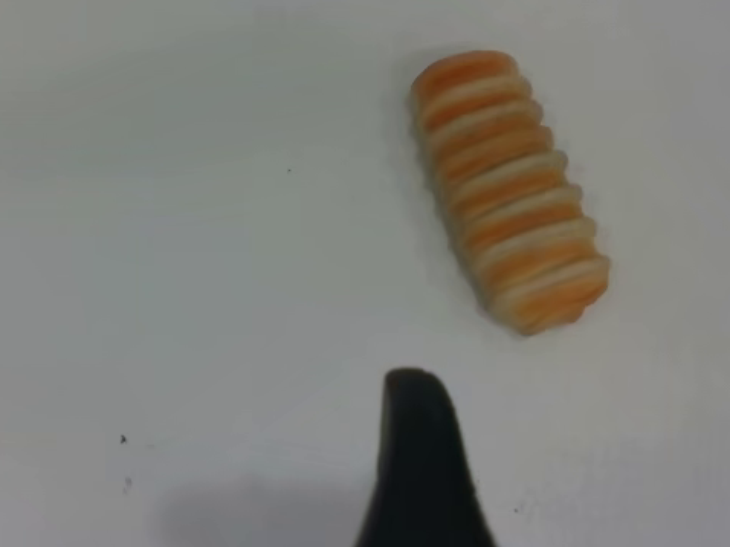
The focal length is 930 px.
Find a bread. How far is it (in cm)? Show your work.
Pixel: (521, 228)
Edges: (452, 57), (561, 323)
Apparent size = √((561 − 452)² + (323 − 57)²) = 287 px
Real size ≈ 14.8 cm
Distance from the camera = focal length × real size / apparent size = 930 × 14.8 / 287 = 48.0 cm
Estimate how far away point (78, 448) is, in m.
0.48
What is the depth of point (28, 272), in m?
0.51
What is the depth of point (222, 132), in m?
0.53
